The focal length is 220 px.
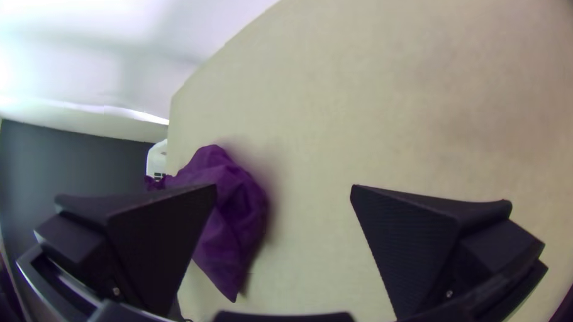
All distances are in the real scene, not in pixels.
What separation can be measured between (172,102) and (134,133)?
2.575 feet

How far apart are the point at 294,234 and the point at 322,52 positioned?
19.9 cm

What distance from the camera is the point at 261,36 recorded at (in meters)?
0.285

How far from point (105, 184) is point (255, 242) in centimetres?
150.1

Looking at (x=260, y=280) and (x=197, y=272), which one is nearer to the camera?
(x=260, y=280)

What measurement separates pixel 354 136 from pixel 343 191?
51mm

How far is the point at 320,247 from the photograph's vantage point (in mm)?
203

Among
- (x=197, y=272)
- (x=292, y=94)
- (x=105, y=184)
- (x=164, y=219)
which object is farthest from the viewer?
(x=105, y=184)

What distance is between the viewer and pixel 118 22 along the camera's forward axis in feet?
0.964

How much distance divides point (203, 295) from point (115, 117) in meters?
0.955

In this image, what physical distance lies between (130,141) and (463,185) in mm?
1726

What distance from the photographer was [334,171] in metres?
0.197

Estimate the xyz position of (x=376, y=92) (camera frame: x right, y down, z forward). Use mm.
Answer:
(78, -57, 168)

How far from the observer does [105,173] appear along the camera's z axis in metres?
1.129

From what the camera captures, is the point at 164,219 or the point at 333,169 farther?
the point at 333,169

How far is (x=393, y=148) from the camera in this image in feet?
0.519

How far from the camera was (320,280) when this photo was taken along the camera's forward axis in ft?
0.657

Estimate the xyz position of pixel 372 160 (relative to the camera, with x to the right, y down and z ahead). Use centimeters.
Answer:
(7.2, 0.0, 17.2)

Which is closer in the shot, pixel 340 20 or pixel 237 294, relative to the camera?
pixel 340 20

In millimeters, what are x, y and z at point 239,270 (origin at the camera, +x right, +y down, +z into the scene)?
(-63, 153, 265)

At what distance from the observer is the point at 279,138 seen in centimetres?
24.9

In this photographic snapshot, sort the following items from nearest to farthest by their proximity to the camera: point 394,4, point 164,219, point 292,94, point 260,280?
point 164,219 → point 394,4 → point 292,94 → point 260,280

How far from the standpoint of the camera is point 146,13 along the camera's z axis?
0.299m
